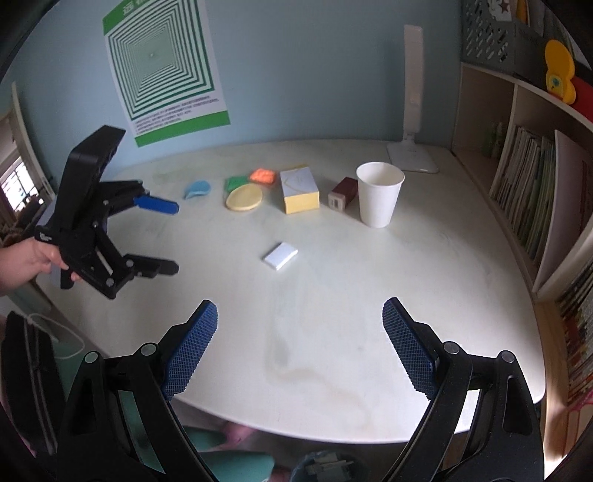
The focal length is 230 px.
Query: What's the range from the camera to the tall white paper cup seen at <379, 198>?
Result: 29.9 cm
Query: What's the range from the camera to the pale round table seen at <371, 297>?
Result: 26.6 cm
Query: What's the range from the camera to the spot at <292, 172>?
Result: 42.7 cm
